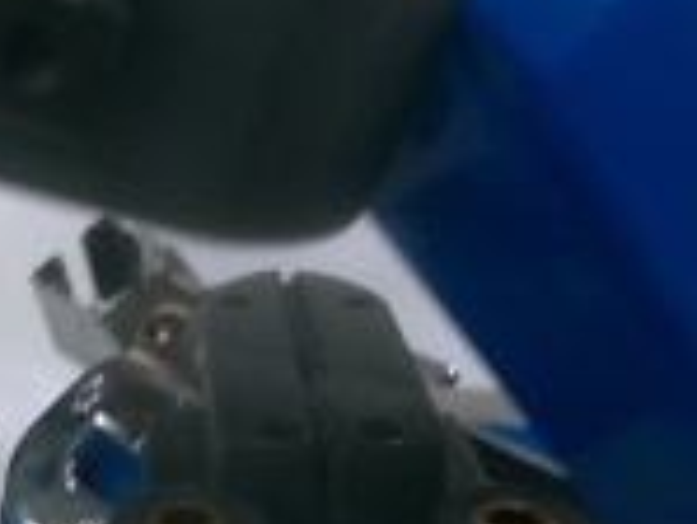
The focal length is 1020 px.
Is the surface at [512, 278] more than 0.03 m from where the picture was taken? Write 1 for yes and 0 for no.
1
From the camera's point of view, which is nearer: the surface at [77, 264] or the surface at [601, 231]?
The surface at [601, 231]
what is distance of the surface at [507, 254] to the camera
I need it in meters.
0.069 m
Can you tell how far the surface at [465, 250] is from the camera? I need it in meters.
0.070 m
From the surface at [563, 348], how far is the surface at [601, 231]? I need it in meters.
0.011 m
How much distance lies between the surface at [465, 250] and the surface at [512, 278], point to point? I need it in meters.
0.004 m
